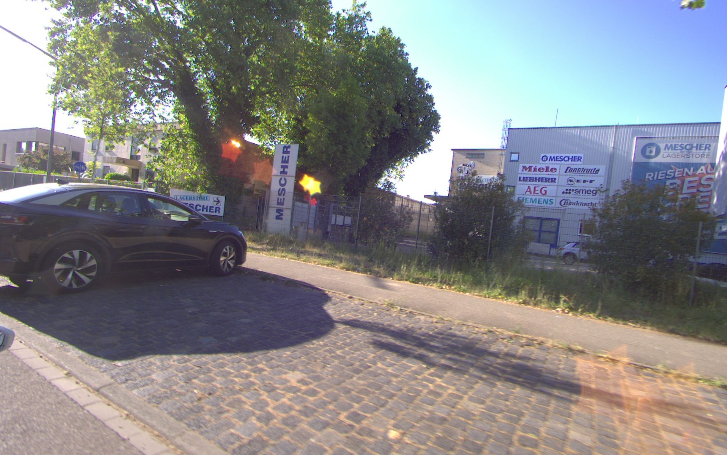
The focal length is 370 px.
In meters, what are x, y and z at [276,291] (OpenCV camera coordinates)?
(-1.71, 0.99, 7.18)

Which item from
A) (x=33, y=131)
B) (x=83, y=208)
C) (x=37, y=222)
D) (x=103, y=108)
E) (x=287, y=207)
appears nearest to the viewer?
(x=37, y=222)

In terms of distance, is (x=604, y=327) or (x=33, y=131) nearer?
(x=604, y=327)

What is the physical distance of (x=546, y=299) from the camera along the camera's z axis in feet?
27.8

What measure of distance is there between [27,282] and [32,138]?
52.5 m

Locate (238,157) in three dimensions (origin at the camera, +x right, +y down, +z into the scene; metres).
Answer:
(-8.74, -5.34, 25.79)

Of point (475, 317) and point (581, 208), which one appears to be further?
point (581, 208)

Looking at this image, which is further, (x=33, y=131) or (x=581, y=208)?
(x=33, y=131)

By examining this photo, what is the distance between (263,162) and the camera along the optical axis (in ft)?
103

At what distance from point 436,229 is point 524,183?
2801 centimetres

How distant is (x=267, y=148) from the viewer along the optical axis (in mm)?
29241

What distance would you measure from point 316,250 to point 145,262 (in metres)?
7.73

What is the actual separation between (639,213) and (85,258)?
1284 centimetres

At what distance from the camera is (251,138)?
27616 mm

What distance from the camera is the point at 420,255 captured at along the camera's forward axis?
505 inches

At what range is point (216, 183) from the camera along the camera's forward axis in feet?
80.7

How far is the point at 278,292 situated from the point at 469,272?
6598mm

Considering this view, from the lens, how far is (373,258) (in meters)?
11.4

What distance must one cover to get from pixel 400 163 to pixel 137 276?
4463 cm

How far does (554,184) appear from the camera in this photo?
118 ft

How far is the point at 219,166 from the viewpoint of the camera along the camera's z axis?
24535mm

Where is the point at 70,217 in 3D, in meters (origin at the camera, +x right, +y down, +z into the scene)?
(-4.26, -0.28, 5.41)

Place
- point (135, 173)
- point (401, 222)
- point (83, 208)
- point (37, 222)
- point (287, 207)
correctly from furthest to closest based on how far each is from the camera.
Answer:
1. point (135, 173)
2. point (287, 207)
3. point (401, 222)
4. point (83, 208)
5. point (37, 222)
